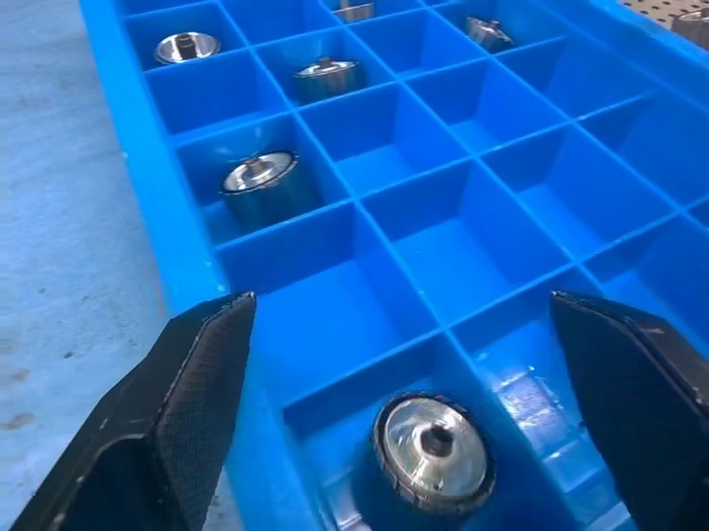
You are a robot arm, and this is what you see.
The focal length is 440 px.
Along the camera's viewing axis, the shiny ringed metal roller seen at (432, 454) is 10.7 centimetres out.
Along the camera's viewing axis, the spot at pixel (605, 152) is 17.0 centimetres out.
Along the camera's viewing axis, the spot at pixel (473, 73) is 20.5 centimetres out.
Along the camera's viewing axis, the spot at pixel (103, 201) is 21.1 centimetres out.
